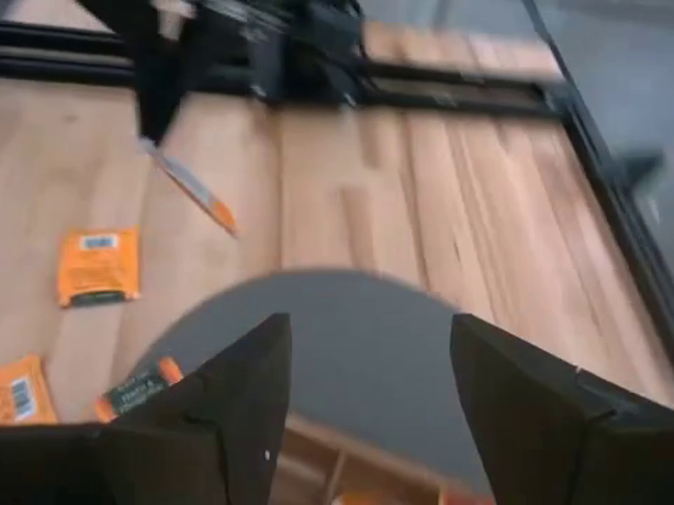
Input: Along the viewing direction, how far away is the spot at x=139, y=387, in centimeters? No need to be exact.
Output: 35 cm
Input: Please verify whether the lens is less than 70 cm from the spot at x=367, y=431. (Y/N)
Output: Y
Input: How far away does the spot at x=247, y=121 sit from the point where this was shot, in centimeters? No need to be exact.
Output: 53 cm
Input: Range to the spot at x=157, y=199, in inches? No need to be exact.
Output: 18 in
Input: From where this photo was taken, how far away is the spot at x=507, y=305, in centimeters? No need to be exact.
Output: 46 cm
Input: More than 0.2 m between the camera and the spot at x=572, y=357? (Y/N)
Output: Y
